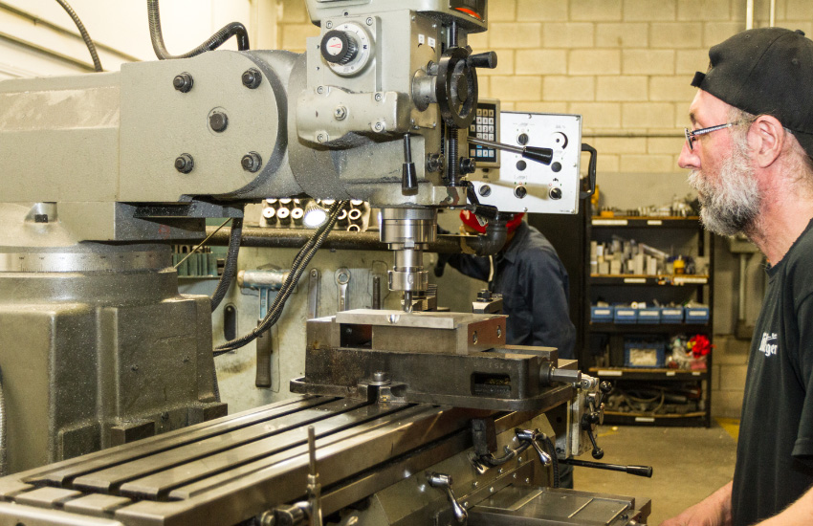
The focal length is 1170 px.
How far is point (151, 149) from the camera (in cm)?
237.3
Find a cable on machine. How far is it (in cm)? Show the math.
Position in the image: (289, 281)
Edges: (216, 356), (348, 201)
Span in the image = sqrt((348 - 216)^2 + (356 - 201)^2) = 204 px
Real span ≈ 47.6 cm
Depth = focal length * real span / span in the image = 1170 * 47.6 / 204 = 273.0 cm
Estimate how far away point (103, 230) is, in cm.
238.1
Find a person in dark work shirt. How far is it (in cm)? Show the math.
Position in the image: (527, 291)
Edges: (468, 210), (571, 486)
Span in the image = sqrt((571 - 468)^2 + (486 - 210)^2) = 295 px
Real span ≈ 113.6 cm
Depth = focal length * real span / span in the image = 1170 * 113.6 / 295 = 450.5 cm
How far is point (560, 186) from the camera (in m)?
3.402
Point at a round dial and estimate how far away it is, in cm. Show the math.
Position in the image: (346, 49)
Edges: (342, 76), (350, 22)
Span in the image = sqrt((350 - 342)^2 + (76 - 22)^2) = 55 px
Real span ≈ 10.3 cm
Depth = focal length * real span / span in the image = 1170 * 10.3 / 55 = 219.1 cm
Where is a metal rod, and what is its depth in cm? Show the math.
Position in the image: (335, 240)
Edges: (207, 230), (482, 242)
Span in the image = sqrt((482 - 207)^2 + (242 - 230)^2) = 275 px
Real span ≈ 93.7 cm
Depth = focal length * real span / span in the image = 1170 * 93.7 / 275 = 398.7 cm
